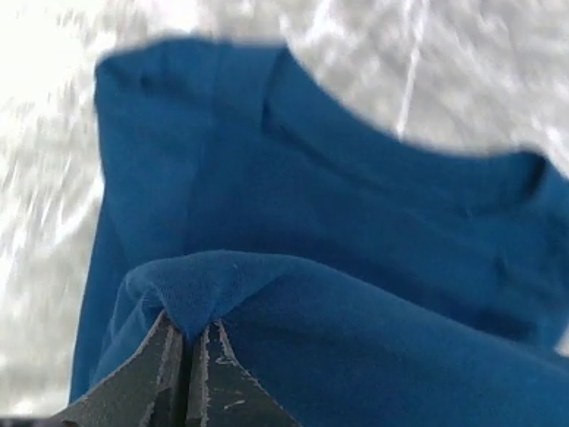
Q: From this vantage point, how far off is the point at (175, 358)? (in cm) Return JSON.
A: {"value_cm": 10.5}
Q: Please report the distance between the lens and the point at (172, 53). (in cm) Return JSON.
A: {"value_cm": 24.2}
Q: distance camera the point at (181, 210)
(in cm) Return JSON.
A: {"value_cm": 24.5}
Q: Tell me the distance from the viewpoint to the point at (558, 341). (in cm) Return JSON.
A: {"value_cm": 32.6}
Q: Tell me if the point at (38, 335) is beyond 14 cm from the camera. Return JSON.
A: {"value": true}
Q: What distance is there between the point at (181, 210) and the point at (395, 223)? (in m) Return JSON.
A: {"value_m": 0.107}
